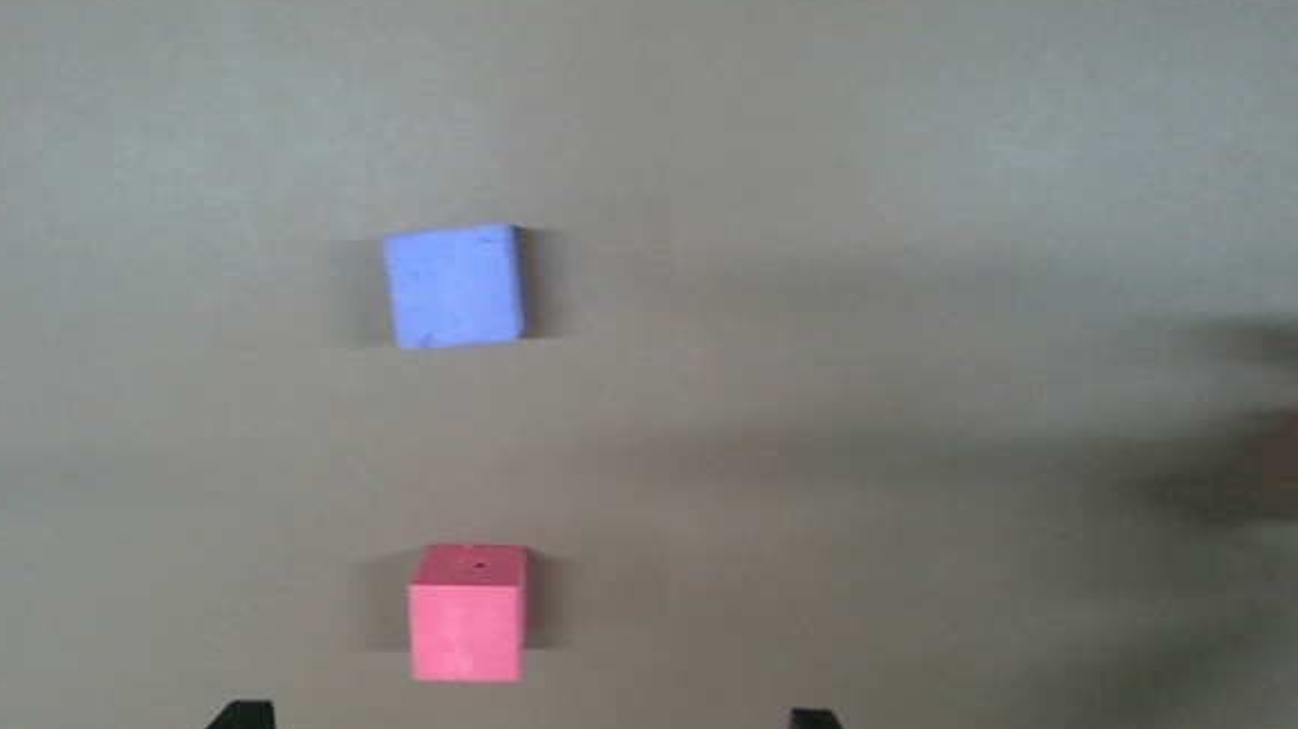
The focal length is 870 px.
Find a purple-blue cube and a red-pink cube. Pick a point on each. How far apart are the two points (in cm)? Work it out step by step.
Purple-blue cube: at (453, 274), depth ~ 44.0 cm
Red-pink cube: at (469, 586), depth ~ 48.3 cm
Offset across the image ~ 16.5 cm
Depth offset = 48.3 - 44.0 = 4.3 cm
Straight-line distance = sqrt(offset across the image**2 + depth offset**2) = sqrt(16.5**2 + 4.3**2) = 17.1 cm
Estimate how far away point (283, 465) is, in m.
0.524
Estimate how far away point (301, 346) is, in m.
0.507
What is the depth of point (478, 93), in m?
0.474
